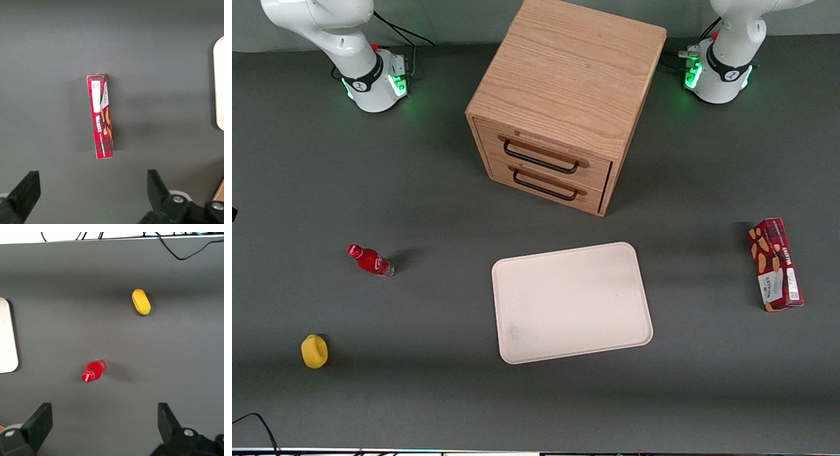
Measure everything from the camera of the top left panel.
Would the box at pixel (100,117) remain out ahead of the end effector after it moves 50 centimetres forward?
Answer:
Nope
